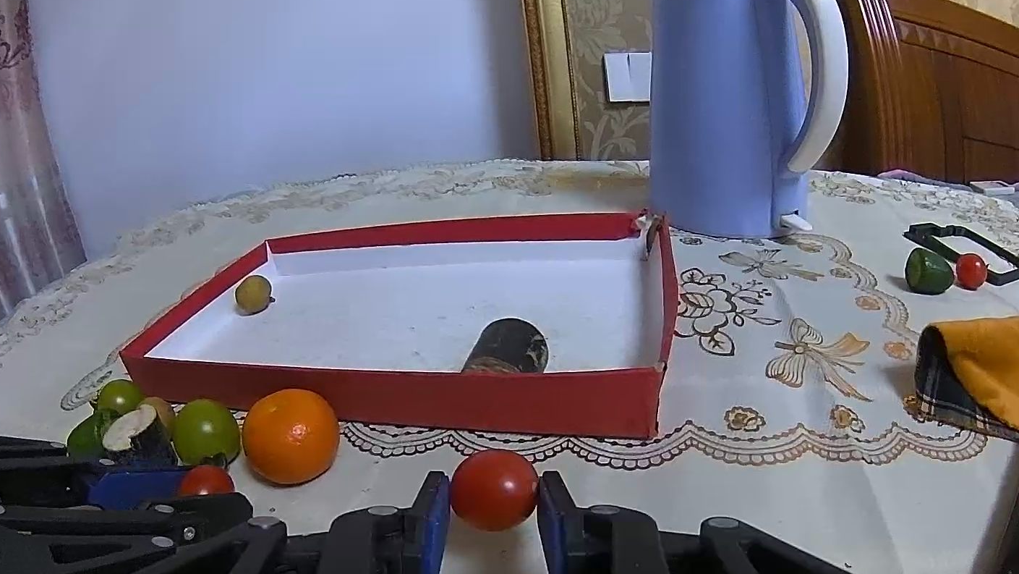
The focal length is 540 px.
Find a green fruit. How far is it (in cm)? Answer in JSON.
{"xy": [207, 430], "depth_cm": 22.3}
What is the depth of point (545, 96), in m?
0.852
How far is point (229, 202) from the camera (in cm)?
79.0
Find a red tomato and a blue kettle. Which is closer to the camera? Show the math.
Red tomato: at (496, 482), depth ≈ 13.2 cm
Blue kettle: at (737, 136), depth ≈ 35.9 cm
Compare the depths: 13.2 < 35.9
Closer to the camera: red tomato
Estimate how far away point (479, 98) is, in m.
0.957
